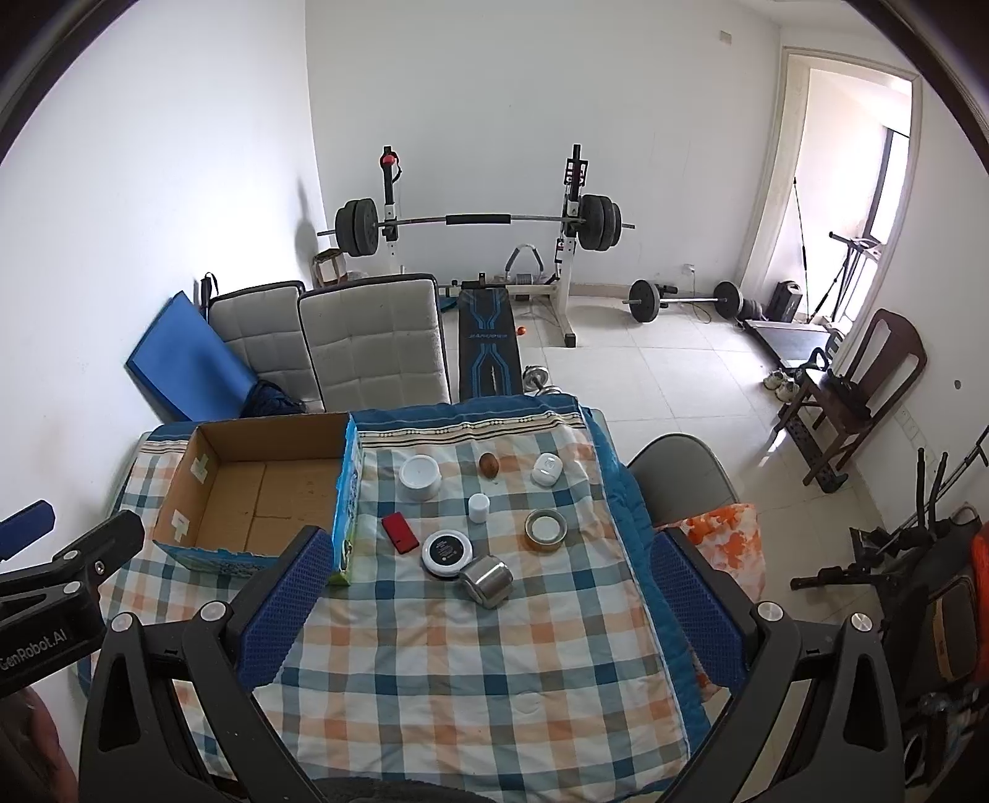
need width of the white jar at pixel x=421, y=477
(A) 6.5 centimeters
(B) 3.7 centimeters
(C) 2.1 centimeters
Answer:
(A) 6.5 centimeters
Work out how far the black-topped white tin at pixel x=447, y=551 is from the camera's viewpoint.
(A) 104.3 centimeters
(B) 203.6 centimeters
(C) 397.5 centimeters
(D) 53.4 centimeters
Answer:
(D) 53.4 centimeters
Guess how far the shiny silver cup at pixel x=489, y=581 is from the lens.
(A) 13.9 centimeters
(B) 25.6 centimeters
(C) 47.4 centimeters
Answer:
(C) 47.4 centimeters
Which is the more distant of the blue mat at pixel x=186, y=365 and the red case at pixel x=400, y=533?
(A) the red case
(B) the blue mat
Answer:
(B) the blue mat
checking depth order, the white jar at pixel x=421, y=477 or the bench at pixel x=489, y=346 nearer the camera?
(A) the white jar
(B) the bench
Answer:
(A) the white jar
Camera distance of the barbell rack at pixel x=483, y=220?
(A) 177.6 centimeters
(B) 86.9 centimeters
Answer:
(A) 177.6 centimeters
